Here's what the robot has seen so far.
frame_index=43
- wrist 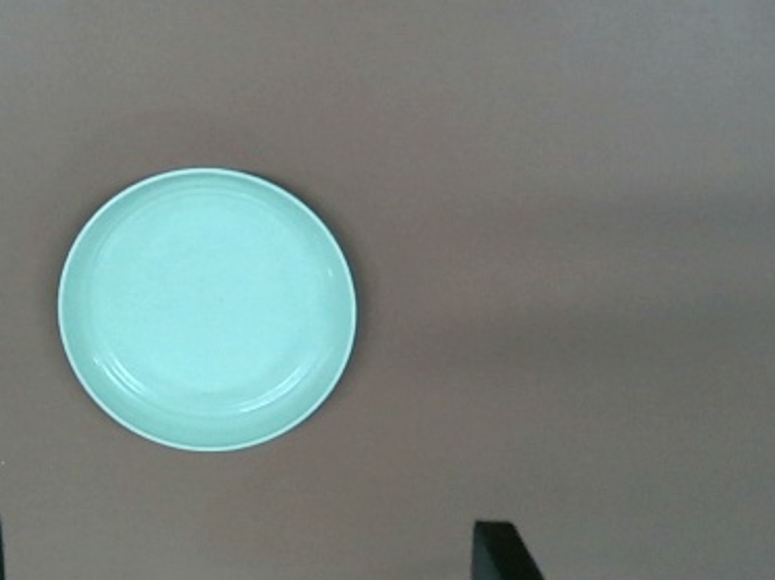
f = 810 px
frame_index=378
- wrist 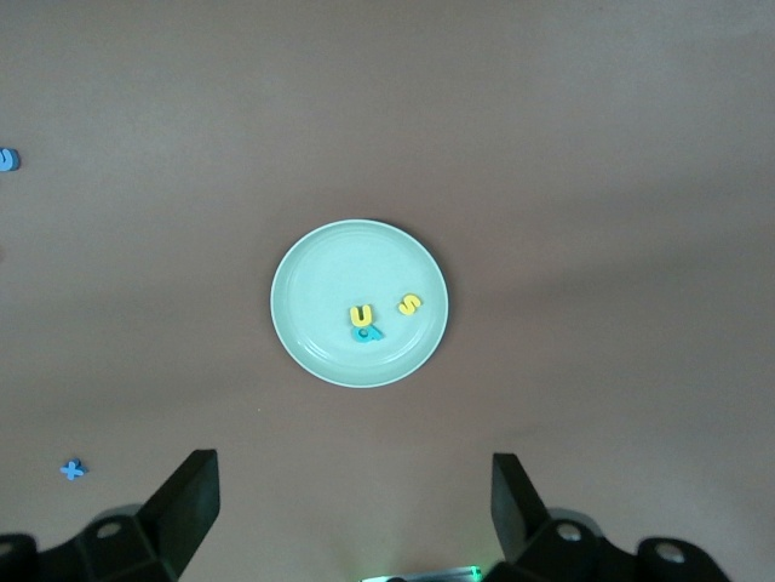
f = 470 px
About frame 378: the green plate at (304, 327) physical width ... 0.198 m
